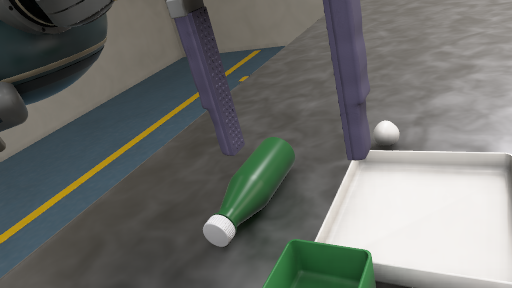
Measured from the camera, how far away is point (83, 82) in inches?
171.83

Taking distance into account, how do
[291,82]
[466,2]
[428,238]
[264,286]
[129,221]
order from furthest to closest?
[466,2]
[291,82]
[129,221]
[428,238]
[264,286]

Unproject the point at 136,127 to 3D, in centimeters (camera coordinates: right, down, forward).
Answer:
(-107.5, -14.8, 360.3)

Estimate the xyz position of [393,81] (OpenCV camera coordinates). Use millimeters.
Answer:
(271, -123, 789)

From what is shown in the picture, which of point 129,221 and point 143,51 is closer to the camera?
point 129,221

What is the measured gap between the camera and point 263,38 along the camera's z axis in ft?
16.615

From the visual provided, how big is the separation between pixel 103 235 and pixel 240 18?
483.3 centimetres

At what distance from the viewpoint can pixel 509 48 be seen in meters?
0.800

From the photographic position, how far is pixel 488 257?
36.3 cm

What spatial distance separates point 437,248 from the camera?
15.20 inches

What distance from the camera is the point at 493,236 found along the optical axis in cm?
38.3

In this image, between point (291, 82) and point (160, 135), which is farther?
point (160, 135)

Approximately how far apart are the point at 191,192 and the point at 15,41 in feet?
0.967

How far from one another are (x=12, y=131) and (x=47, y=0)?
387.9cm

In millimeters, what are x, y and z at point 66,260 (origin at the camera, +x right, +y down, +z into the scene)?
(-244, 150, 517)

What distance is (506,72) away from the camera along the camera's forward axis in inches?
27.77

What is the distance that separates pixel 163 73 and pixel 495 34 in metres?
4.678

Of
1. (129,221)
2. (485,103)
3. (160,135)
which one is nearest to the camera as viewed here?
(129,221)

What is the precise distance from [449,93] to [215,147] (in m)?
0.414

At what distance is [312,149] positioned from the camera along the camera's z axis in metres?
0.624

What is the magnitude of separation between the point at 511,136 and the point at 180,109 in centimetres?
339.3

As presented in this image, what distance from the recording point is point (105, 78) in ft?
15.145

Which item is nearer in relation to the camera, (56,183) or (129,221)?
(129,221)
